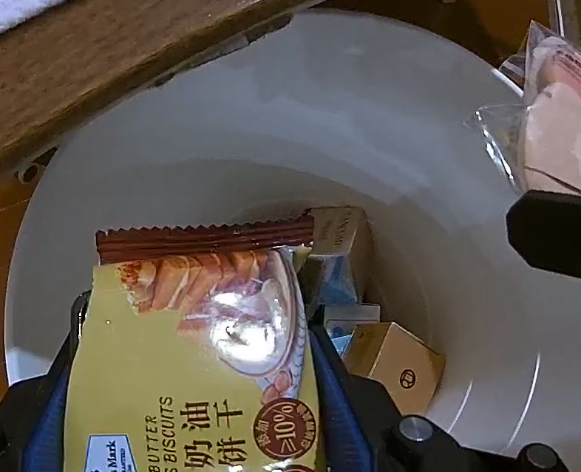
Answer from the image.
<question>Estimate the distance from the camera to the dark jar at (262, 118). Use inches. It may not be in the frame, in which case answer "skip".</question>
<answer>skip</answer>
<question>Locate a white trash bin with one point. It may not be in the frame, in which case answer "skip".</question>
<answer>(493, 269)</answer>
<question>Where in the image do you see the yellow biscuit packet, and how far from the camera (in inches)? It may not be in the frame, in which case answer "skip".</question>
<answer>(197, 402), 3.5 inches</answer>
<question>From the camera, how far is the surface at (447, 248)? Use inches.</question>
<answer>12.1</answer>
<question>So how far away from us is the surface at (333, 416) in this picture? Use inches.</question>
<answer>3.6</answer>
